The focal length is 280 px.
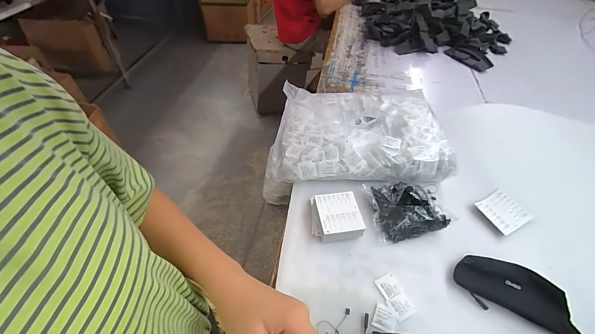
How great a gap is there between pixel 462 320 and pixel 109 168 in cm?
61.0

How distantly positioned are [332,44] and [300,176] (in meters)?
0.831

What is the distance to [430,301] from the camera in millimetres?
536

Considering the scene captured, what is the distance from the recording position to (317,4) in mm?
1624

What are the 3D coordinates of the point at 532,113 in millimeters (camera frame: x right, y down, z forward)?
(654, -148, 780)

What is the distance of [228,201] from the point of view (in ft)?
5.492

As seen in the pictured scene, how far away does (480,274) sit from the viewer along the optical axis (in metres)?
0.552

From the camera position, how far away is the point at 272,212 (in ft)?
5.173

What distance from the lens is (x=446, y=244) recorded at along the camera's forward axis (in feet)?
2.004

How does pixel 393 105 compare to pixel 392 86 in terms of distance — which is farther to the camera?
pixel 392 86

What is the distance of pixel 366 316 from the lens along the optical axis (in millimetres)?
509

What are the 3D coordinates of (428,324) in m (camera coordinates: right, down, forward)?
(0.238, 0.286, 0.510)

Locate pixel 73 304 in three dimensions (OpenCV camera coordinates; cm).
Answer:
(-13.2, 8.1, 16.5)

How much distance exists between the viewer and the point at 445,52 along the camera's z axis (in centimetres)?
126.7

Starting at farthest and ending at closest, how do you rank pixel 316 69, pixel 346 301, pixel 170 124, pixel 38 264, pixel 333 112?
pixel 316 69 > pixel 170 124 > pixel 333 112 > pixel 346 301 > pixel 38 264

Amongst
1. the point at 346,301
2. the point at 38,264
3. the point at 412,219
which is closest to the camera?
the point at 38,264

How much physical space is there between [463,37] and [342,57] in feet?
1.810

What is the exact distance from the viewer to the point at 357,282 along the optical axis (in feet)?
1.832

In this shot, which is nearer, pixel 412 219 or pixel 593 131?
pixel 412 219

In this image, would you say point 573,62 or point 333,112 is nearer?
point 333,112

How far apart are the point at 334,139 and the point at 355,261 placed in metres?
0.293

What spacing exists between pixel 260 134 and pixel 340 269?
169.0cm

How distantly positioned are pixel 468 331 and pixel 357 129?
0.469m
